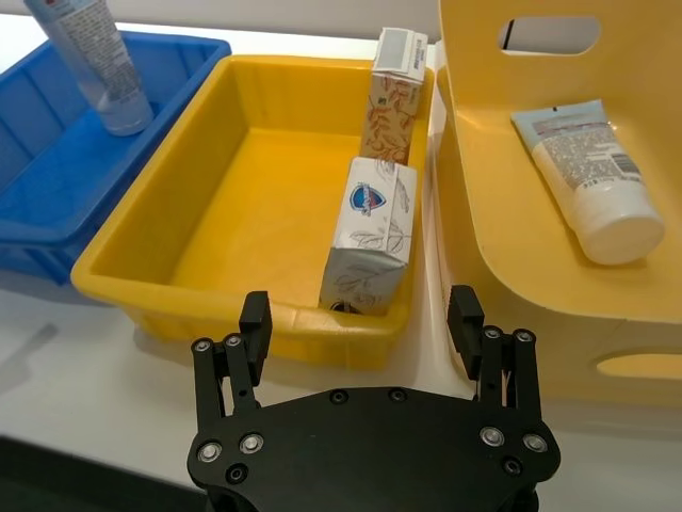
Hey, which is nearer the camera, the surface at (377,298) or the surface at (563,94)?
The surface at (377,298)
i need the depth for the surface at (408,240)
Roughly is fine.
18 cm
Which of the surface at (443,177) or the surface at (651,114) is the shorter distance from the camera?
The surface at (443,177)
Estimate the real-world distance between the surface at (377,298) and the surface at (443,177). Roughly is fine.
11 cm
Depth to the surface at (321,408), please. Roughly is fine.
12 cm
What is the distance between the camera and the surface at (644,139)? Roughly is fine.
35 cm
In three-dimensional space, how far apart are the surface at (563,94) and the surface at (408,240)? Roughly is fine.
29 cm
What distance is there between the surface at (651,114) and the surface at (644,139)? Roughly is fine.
2 cm
